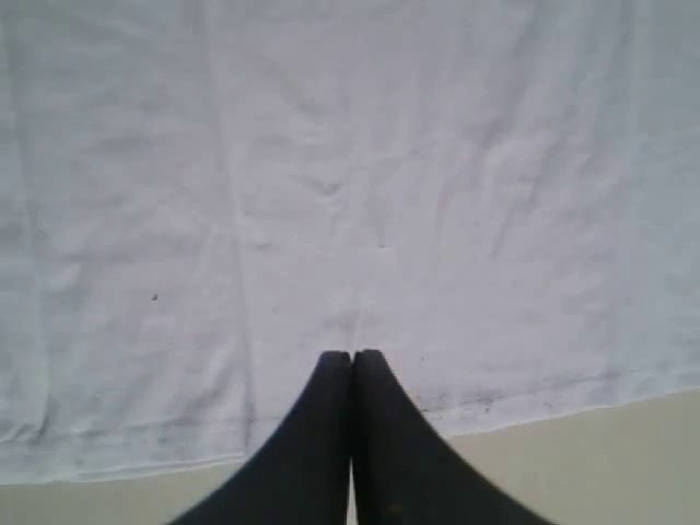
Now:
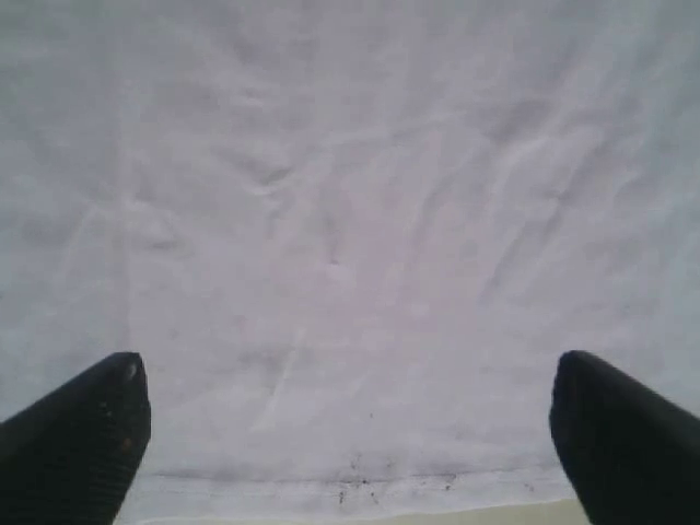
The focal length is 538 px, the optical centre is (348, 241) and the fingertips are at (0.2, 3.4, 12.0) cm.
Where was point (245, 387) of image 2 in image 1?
[330, 345]
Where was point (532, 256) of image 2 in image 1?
[519, 227]
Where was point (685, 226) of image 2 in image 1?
[624, 194]
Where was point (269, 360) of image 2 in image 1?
[345, 323]
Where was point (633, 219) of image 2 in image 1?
[587, 192]
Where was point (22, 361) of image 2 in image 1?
[175, 340]
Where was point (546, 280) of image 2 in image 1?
[531, 243]
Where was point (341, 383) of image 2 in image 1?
[398, 335]
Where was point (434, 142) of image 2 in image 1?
[439, 154]
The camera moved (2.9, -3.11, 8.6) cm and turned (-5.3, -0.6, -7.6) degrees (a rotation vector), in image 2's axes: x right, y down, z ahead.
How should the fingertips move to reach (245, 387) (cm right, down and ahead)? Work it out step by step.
In image 1: (330, 345)
Lens distortion: small
Corrected for the turn = (330, 345) rotated by (5.3, 0.6, 7.6) degrees = (326, 291)
Shift in y = 291 - 387 = -96 px
Pixels from centre = 291 - 241 = 50 px
Depth = (focal length · move down - pixels from centre · move ahead) / shift = (538 · (-3.11) - 50 · 8.6) / (-96) = (-1673.18 - 430) / (-96) = -2103.18 / (-96) = 21.9 cm
Right of the camera = (x - centre x) · depth / focal length = (245 - 348) · 21.9 / 538 = -4.2 cm
Down from the camera = (y - centre y) · depth / focal length = (387 - 241) · 21.9 / 538 = 5.9 cm
From the fingertips = (right, down, depth) - fingertips = (-4.2, 5.9, 21.9) - (0.2, 3.4, 12.0) = (-4.4, 2.5, 9.9) cm
Between the fingers? no
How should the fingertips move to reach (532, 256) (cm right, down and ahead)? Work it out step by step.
In image 1: (519, 227)
Lens distortion: small
Corrected for the turn = (519, 227) rotated by (5.3, 0.6, 7.6) degrees = (530, 200)
Shift in y = 200 - 256 = -56 px
Pixels from centre = 200 - 241 = -41 px
Depth = (focal length · move down - pixels from centre · move ahead) / shift = (538 · (-3.11) - (-41) · 8.6) / (-56) = (-1673.18 - (-352.6)) / (-56) = -1320.58 / (-56) = 23.6 cm
Right of the camera = (x - centre x) · depth / focal length = (532 - 348) · 23.6 / 538 = 8.1 cm
Down from the camera = (y - centre y) · depth / focal length = (256 - 241) · 23.6 / 538 = 0.7 cm
From the fingertips = (right, down, depth) - fingertips = (8.1, 0.7, 23.6) - (0.2, 3.4, 12.0) = (7.9, -2.7, 11.6) cm
Between the fingers? no
